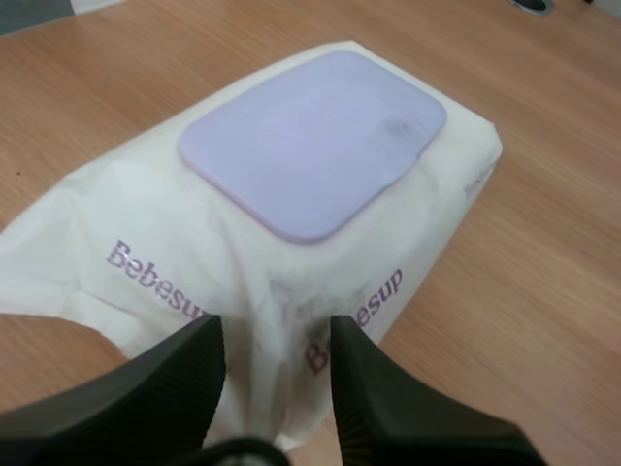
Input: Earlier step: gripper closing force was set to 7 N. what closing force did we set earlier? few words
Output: 7 N
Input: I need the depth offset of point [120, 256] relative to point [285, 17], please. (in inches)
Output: approx. -8.0in
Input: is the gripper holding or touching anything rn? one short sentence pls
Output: It's not clear whether the jaws are touching the white pack, but they are right at its near end.
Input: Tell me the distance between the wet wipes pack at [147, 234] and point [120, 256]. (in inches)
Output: approx. 0.5in
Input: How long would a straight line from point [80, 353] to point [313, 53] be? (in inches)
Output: approx. 6.8in
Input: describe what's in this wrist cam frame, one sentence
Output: A white soft pack with a pale purple lid and purple lettering lies on a wood-grain surface, with dark gripper jaws at the bottom of the frame.
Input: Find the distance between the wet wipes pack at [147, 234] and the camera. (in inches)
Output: approx. 4.8in
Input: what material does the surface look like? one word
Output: Wood
